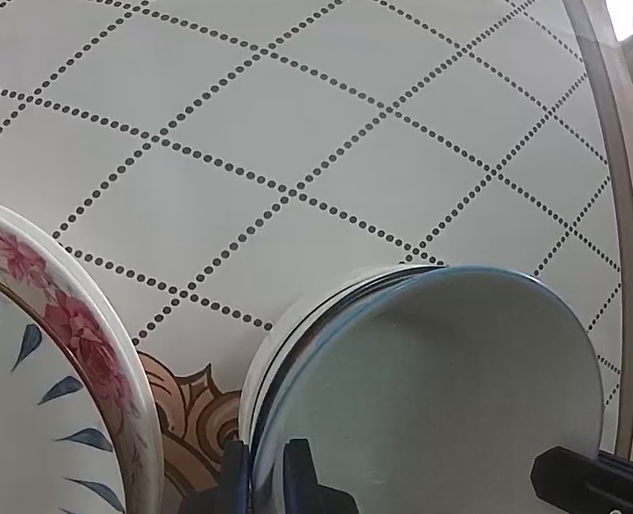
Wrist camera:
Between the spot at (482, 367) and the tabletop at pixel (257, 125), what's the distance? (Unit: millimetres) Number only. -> 128
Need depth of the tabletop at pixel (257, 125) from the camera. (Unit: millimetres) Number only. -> 186
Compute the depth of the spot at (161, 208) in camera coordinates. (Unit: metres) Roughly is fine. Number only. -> 0.18
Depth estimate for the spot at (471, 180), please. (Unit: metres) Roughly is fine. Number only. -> 0.21
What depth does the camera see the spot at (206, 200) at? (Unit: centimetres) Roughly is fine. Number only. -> 18
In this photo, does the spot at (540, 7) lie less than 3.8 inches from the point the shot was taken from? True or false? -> false
